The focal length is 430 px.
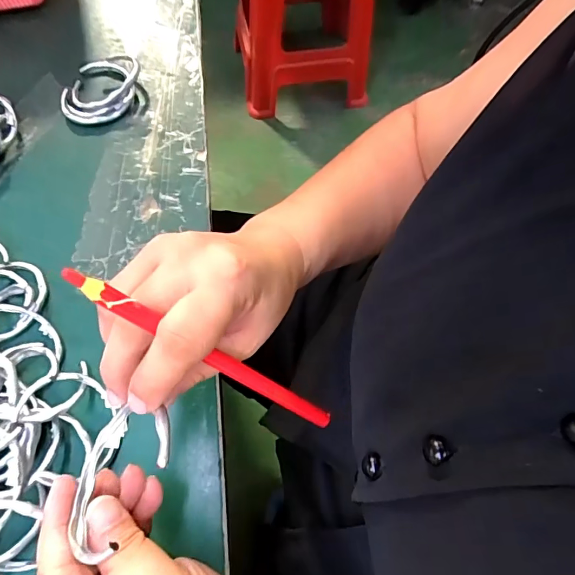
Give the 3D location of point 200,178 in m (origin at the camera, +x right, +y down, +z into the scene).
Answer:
(-0.073, -0.092, 0.360)

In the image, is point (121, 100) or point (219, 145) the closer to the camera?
point (121, 100)

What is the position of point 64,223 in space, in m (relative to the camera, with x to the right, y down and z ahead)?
(-0.178, -0.051, 0.339)

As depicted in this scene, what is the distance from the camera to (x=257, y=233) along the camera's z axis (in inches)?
9.72

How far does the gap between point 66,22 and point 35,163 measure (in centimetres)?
18.3

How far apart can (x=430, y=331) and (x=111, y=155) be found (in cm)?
30.9

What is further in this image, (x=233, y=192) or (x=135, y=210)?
(x=233, y=192)

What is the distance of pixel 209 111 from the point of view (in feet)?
4.41

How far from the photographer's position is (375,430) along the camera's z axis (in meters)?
0.20

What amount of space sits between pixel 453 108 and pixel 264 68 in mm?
1118

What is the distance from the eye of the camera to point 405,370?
0.20 m

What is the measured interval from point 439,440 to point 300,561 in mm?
221

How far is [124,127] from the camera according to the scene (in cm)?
37.8

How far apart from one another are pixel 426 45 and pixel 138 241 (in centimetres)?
152.8

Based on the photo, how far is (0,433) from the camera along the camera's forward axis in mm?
245

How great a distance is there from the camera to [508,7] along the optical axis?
1.70 m

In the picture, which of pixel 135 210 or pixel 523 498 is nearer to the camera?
pixel 523 498

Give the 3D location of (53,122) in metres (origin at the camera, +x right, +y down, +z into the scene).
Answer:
(-0.205, -0.145, 0.374)

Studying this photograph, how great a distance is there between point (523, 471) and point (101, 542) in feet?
0.58

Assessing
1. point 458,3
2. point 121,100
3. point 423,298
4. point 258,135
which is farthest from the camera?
point 458,3

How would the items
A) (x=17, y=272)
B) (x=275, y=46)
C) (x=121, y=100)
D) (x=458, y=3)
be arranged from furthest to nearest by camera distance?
(x=458, y=3)
(x=275, y=46)
(x=121, y=100)
(x=17, y=272)

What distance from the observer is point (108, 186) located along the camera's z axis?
0.35m

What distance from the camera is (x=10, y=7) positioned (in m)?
0.42
